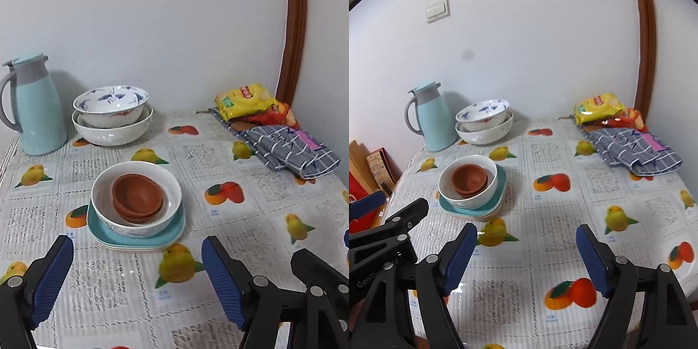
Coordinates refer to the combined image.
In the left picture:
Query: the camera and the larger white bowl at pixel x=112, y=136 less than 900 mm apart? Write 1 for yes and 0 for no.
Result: 1
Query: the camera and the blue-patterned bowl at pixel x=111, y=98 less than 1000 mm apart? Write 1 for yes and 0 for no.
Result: 1
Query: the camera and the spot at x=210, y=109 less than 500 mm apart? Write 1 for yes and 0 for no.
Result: 0
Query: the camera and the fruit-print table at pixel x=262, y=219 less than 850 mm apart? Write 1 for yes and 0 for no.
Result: 1
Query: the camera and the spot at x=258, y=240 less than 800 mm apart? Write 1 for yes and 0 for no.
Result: 1
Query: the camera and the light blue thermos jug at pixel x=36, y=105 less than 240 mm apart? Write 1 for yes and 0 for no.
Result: 0
